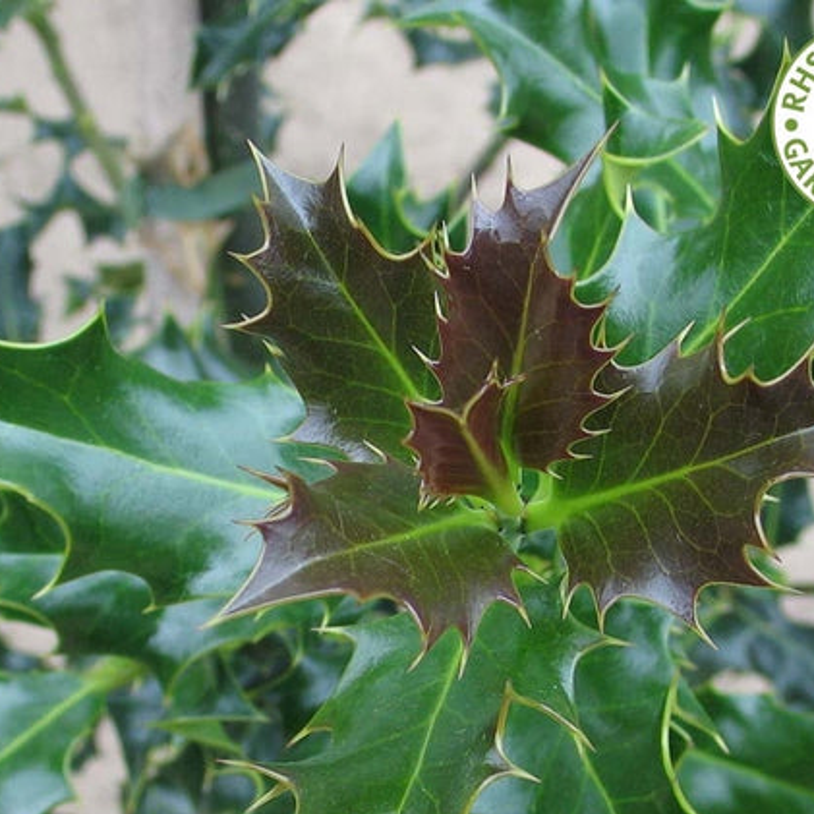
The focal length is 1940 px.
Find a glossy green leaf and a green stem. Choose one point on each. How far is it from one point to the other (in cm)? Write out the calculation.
Glossy green leaf: at (420, 755), depth ≈ 27.1 cm
Green stem: at (78, 101), depth ≈ 45.6 cm
Gap across the image ≈ 15.7 cm
Depth gap = 45.6 - 27.1 = 18.5 cm
Total distance = sqrt(gap across the image^2 + depth gap^2) = sqrt(15.7^2 + 18.5^2) = 24.3 cm
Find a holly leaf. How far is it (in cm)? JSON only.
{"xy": [615, 807], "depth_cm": 29.9}
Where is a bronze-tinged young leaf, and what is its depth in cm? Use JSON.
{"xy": [691, 474], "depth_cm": 26.2}
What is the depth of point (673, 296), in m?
0.30
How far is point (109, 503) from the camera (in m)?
0.30
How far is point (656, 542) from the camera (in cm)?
26.6
